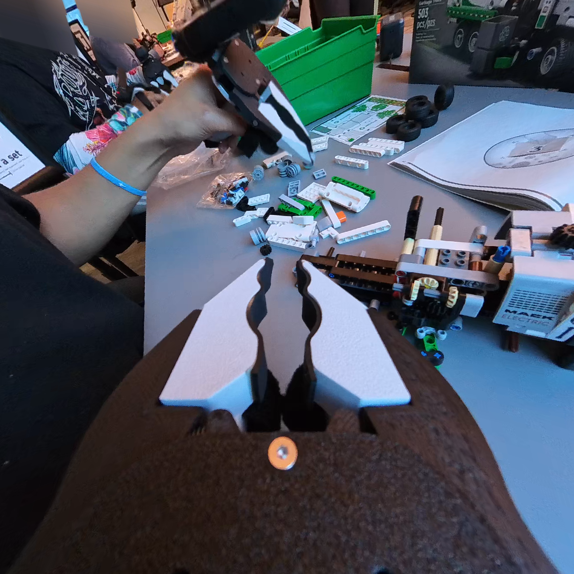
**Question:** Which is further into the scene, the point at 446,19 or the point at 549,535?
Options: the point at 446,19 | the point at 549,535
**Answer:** the point at 446,19

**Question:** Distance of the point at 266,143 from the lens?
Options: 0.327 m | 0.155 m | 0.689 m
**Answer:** 0.327 m

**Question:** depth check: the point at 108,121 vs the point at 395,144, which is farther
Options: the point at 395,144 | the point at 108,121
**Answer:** the point at 108,121

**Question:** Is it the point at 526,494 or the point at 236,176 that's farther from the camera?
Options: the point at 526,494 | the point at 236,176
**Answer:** the point at 236,176

